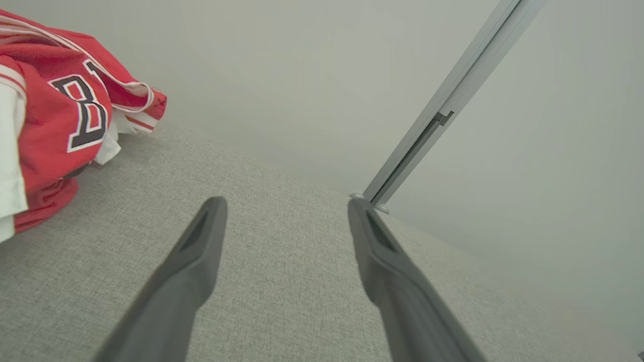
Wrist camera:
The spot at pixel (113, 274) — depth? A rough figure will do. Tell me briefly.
20 centimeters from the camera.
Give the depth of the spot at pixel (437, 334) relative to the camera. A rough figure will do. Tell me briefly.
6 centimeters or so.
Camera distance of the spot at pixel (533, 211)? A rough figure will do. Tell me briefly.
Roughly 80 centimeters from the viewpoint.
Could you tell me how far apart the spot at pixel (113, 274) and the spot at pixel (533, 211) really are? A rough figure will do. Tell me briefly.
Somewhere around 87 centimeters.
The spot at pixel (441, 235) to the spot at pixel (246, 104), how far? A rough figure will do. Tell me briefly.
roughly 58 centimeters
